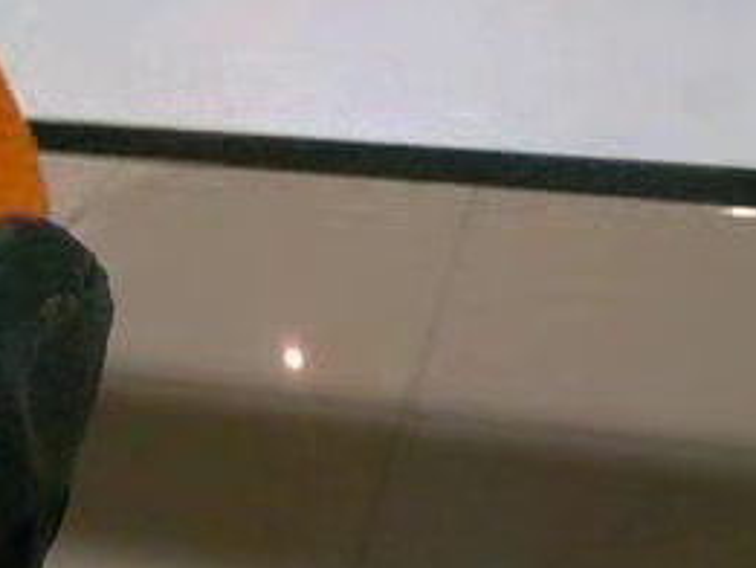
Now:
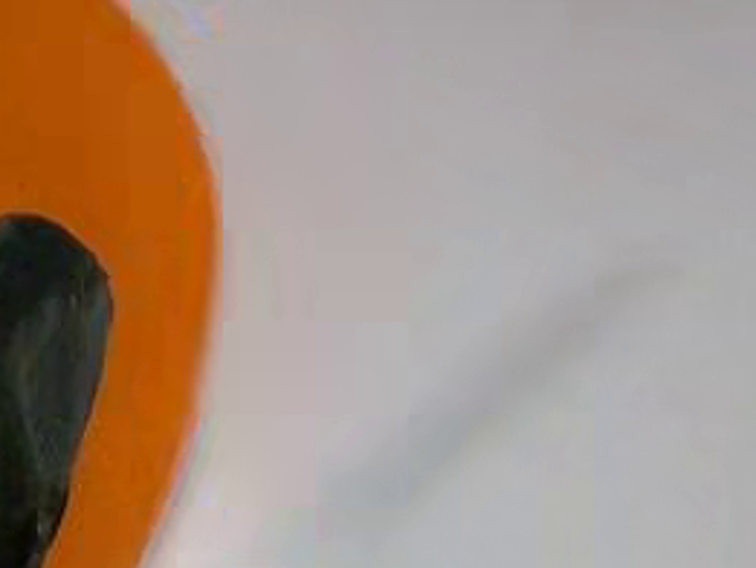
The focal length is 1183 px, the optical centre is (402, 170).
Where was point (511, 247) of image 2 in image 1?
out of view
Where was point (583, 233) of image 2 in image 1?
out of view
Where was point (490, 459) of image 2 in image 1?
out of view
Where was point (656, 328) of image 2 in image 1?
out of view
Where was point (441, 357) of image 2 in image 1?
out of view
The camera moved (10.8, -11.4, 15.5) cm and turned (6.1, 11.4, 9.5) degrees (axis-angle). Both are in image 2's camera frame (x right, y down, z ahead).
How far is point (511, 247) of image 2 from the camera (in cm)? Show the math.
In image 1: out of view, so can't triangulate
Estimated depth ~ 41.5 cm
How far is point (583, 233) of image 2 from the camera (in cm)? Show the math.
In image 1: out of view, so can't triangulate
Estimated depth ~ 42.0 cm
